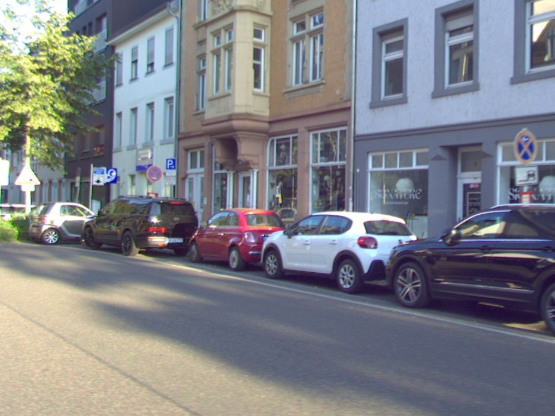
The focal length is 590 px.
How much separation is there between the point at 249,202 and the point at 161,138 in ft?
29.9

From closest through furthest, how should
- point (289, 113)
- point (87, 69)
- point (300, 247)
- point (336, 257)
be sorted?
point (336, 257), point (300, 247), point (289, 113), point (87, 69)

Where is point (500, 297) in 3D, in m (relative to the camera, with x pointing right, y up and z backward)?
(2.99, -1.17, -7.64)

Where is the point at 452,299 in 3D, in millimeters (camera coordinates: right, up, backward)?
(2553, -1294, -8411)

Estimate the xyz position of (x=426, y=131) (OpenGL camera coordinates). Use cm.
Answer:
(381, 190, -1469)

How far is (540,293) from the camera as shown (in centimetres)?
724

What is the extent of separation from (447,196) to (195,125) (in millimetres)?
13841

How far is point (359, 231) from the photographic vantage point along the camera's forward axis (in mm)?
10738

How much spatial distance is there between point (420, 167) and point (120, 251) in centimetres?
891

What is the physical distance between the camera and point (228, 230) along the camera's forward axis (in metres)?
14.8

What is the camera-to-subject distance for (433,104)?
14585mm

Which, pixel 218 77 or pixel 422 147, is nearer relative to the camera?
pixel 422 147

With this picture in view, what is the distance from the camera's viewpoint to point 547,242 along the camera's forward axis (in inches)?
289

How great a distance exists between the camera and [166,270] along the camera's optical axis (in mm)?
14659

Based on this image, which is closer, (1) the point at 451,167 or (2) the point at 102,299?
(2) the point at 102,299

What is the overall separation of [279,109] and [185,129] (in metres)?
7.23

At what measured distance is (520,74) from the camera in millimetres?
12557

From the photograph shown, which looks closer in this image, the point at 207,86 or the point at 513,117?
the point at 513,117

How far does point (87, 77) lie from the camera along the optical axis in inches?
1062

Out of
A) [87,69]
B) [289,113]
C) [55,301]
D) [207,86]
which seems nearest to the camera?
[55,301]

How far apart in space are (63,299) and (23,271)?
446 cm

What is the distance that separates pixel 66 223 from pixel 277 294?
47.2ft

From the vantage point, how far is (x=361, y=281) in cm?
1046
